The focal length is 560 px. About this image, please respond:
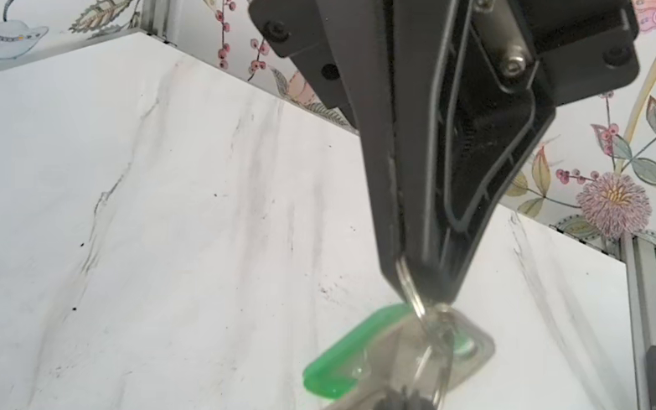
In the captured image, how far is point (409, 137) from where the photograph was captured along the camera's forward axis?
114mm

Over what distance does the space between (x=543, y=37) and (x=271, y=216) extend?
431 millimetres

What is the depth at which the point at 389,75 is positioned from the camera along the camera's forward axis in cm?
12.1

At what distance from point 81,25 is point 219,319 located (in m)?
0.50

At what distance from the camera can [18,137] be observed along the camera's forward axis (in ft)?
1.86

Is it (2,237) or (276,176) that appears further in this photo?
(276,176)

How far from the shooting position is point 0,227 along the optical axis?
47.9 cm

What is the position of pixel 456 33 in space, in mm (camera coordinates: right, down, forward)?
(29, -36, 120)

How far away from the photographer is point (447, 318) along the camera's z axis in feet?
0.37

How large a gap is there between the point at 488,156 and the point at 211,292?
1.207 ft

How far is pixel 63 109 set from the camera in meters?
0.62

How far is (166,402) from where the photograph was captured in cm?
39.8

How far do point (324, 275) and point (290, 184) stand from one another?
5.12 inches

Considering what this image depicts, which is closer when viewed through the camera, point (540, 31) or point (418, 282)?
point (418, 282)

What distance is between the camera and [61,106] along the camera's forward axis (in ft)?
2.05

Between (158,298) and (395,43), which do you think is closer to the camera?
(395,43)

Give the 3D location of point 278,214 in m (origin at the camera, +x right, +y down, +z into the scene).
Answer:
(-0.045, 0.005, 0.570)

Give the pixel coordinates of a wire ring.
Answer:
(415,301)
